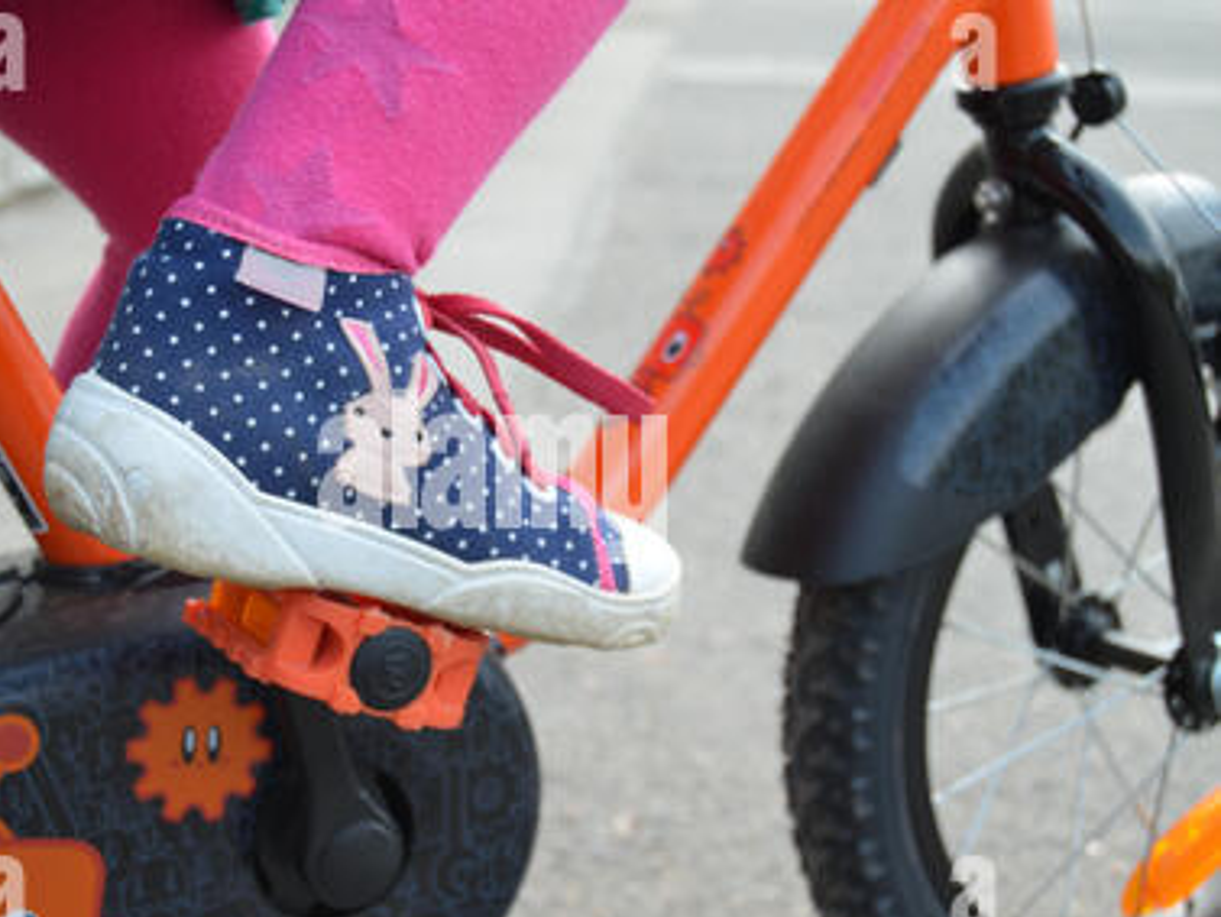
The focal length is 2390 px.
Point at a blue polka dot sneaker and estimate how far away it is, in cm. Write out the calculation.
Location: (344, 448)
Opposite edges: (98, 358), (675, 571)
Size in the image = sqrt((675 - 98)^2 + (571 - 358)^2) = 615 px
Real size ≈ 16.8 cm
Depth = focal length * real size / size in the image = 2390 * 16.8 / 615 = 65.3 cm
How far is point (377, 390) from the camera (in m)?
0.658
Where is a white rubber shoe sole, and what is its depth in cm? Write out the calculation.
Location: (306, 542)
Opposite edges: (46, 458), (662, 633)
Size in the image = sqrt((662 - 46)^2 + (633 - 458)^2) = 640 px
Real size ≈ 17.3 cm
Depth = focal length * real size / size in the image = 2390 * 17.3 / 640 = 64.6 cm
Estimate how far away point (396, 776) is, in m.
0.780
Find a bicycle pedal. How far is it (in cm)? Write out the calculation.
Location: (344, 652)
Opposite edges: (186, 610), (471, 685)
Size in the image = sqrt((471 - 186)^2 + (685 - 610)^2) = 295 px
Real size ≈ 8.5 cm
Depth = focal length * real size / size in the image = 2390 * 8.5 / 295 = 68.9 cm
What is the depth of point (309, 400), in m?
0.651
